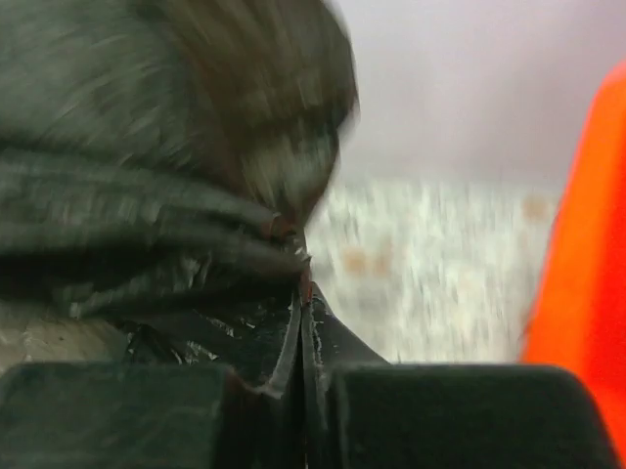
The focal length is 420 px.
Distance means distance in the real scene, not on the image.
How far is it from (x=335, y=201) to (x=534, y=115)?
342mm

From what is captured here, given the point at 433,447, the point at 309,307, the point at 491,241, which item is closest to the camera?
the point at 433,447

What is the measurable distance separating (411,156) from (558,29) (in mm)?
278

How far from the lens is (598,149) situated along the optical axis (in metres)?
0.212

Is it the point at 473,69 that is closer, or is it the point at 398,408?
the point at 398,408

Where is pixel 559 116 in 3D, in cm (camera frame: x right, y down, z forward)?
(34.9, -16.7, 60.2)

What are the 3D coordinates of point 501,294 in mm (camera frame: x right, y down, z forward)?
(260, 83, 587)

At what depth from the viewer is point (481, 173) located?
2.353 ft

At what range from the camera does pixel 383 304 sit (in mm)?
615

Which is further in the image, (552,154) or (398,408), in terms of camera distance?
(552,154)

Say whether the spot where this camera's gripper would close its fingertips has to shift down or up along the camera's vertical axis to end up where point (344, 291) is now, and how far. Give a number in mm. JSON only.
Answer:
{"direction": "down", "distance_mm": 67}

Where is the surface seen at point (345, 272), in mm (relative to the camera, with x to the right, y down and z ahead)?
(51, 59, 669)

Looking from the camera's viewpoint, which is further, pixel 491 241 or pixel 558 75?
pixel 491 241

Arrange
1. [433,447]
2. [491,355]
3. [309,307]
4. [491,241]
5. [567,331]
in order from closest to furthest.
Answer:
[433,447], [309,307], [567,331], [491,355], [491,241]

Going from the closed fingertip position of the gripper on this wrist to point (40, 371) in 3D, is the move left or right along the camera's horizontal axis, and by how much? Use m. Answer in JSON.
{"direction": "left", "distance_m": 0.018}

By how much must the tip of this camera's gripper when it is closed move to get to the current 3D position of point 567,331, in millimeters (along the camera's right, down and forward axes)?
(97, 16, 6)

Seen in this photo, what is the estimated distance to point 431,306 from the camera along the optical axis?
23.51 inches

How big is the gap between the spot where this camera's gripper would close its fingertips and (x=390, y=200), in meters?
0.626

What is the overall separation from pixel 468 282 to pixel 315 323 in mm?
557

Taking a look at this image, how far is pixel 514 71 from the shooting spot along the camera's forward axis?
576 millimetres

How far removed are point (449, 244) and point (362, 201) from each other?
7.01 inches

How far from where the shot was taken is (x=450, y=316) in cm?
58.2

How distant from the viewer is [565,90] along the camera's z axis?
57.3cm

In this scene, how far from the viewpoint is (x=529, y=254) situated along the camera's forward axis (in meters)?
0.619

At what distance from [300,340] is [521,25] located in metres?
0.585

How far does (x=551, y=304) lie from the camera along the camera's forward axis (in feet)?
0.535

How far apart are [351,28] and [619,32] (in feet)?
1.073
